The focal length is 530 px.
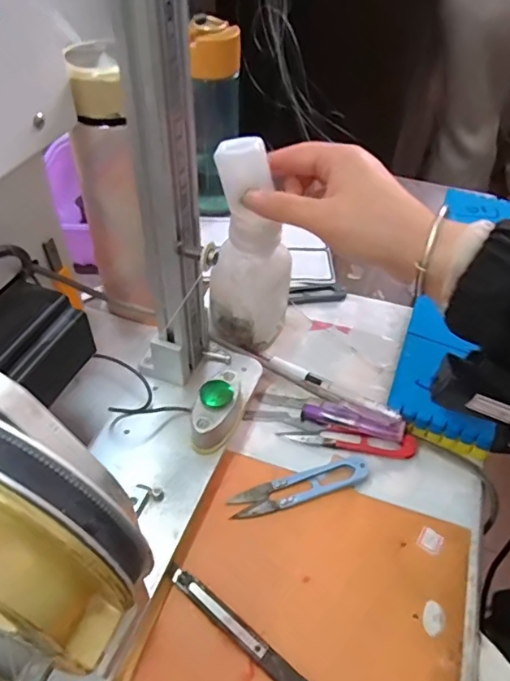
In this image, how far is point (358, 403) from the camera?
0.405 meters

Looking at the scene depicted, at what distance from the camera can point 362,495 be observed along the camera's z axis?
1.228ft

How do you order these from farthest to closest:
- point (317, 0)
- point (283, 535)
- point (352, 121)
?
point (352, 121) > point (317, 0) > point (283, 535)

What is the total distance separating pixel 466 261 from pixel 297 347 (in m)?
0.195

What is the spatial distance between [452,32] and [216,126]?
791mm

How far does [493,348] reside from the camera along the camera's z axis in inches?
12.66

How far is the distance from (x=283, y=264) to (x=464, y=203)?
0.287 meters

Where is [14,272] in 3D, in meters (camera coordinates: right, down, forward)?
(-0.163, -0.046, 0.357)

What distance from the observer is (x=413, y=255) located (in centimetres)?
32.2

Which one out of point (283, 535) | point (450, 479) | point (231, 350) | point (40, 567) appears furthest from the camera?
point (231, 350)

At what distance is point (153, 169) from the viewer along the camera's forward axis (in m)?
0.291

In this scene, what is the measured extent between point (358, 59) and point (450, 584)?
1.140 m

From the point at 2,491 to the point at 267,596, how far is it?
0.216 meters

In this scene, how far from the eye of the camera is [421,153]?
4.402 feet

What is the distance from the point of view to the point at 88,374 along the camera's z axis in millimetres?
416

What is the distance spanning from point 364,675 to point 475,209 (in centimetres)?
48.6

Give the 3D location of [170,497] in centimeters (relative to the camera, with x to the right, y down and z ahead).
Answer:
(-5.5, 10.4, 34.7)

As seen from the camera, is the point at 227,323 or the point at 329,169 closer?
the point at 329,169

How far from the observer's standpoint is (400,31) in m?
1.072

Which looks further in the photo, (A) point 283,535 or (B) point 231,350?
(B) point 231,350

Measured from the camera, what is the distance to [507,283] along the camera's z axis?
30.2 centimetres

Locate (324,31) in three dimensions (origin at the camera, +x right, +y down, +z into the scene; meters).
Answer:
(0.151, -0.672, 1.144)

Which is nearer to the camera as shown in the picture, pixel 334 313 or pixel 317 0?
pixel 334 313
